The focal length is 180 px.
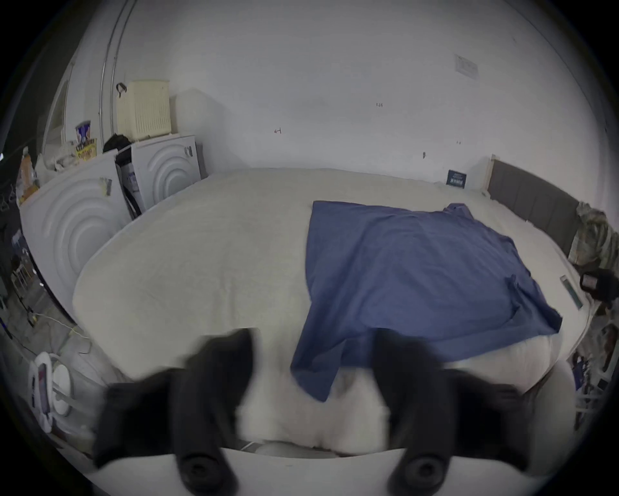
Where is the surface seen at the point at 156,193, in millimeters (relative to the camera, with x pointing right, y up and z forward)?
(-856, 308, 762)

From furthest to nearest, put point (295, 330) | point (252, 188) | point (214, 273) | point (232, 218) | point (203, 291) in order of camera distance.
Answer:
point (252, 188), point (232, 218), point (214, 273), point (203, 291), point (295, 330)

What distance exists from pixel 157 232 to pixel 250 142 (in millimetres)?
972

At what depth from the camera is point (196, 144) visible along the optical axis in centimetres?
113.8

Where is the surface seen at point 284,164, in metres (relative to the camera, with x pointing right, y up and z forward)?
(-0.173, 0.576, 1.176)

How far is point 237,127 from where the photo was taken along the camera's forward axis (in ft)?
3.46

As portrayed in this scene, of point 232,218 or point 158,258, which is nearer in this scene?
point 158,258

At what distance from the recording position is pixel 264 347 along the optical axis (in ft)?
0.68

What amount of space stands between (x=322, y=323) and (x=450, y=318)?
7.77 inches

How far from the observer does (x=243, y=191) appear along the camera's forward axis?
0.68 metres

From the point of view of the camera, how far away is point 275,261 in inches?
13.29

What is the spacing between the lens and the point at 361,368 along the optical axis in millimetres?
181

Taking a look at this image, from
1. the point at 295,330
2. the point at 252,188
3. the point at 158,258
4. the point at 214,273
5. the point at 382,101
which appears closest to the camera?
the point at 295,330

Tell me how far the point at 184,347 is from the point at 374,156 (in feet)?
4.21

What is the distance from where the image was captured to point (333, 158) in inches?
43.64

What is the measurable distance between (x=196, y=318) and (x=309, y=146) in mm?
1165

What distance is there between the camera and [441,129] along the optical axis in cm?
85.4

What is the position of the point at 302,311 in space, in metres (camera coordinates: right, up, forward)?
(-0.010, -0.089, 0.251)

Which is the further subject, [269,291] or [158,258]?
[158,258]

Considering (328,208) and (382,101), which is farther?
(382,101)

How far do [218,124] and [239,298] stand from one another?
4.524 ft

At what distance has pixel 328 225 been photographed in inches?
17.11

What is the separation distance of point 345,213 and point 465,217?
1.424 ft
